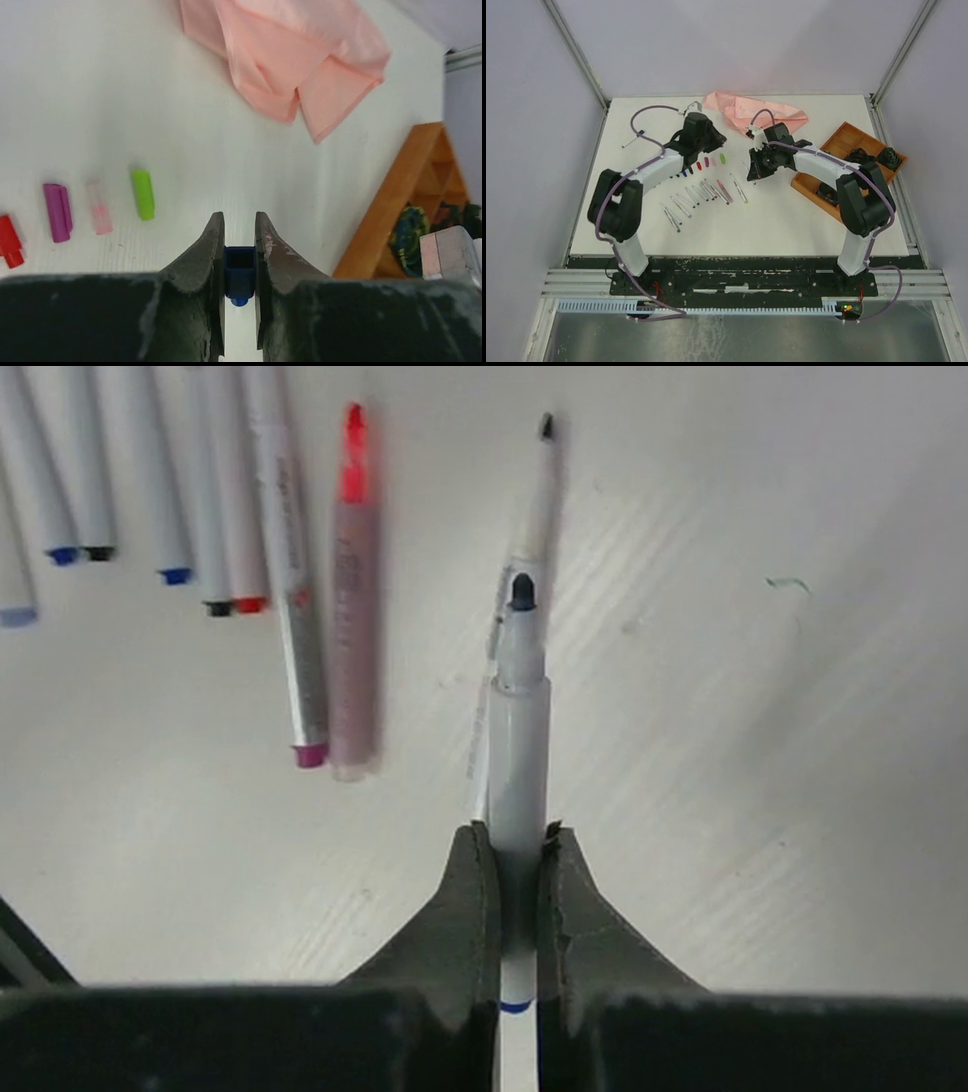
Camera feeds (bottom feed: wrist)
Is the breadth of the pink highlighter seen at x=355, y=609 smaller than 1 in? yes
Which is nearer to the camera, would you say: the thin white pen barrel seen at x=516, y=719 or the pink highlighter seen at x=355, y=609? thin white pen barrel
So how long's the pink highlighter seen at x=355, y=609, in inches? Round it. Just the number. 4
